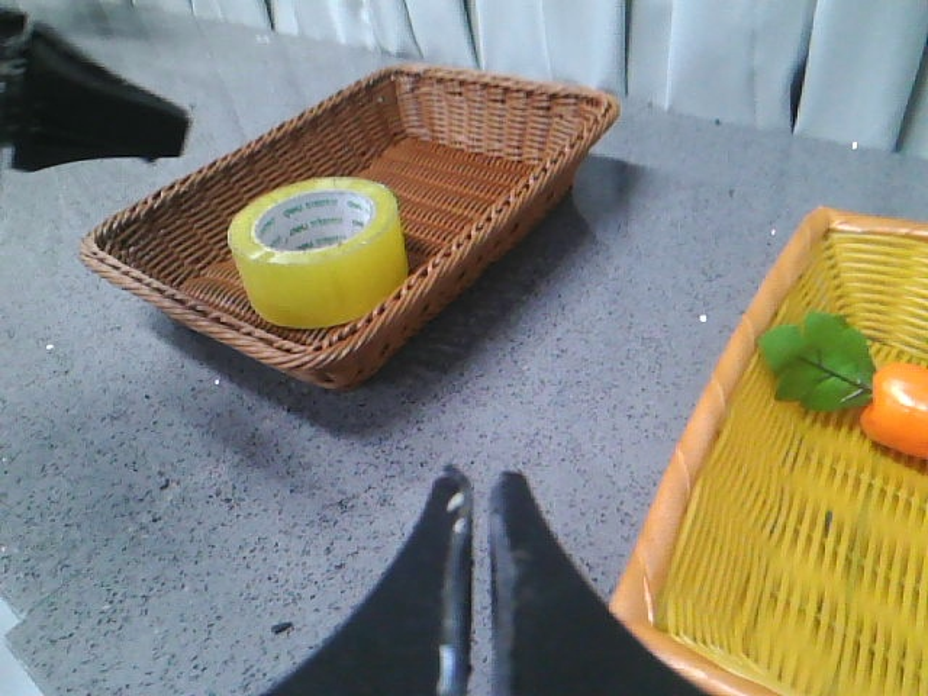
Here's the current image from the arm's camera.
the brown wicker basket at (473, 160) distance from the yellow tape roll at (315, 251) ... 222 millimetres
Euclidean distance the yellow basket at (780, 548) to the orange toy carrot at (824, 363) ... 93 millimetres
